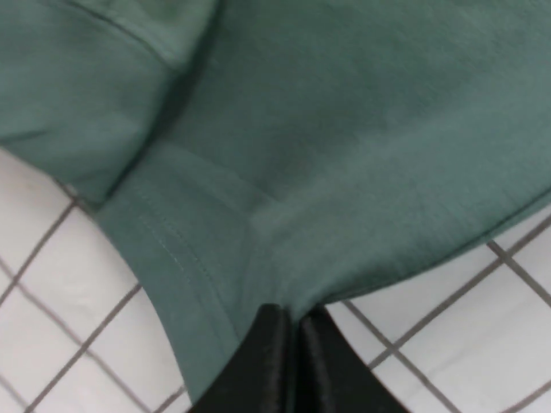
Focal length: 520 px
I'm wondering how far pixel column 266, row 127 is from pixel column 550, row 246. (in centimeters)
Approximately 9.4 cm.
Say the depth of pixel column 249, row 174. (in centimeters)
Approximately 17.0 cm.
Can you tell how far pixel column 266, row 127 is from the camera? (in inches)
Approximately 6.5 in.
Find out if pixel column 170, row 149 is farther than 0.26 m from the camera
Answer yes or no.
No.
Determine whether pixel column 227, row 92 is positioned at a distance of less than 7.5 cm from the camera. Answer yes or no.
No.
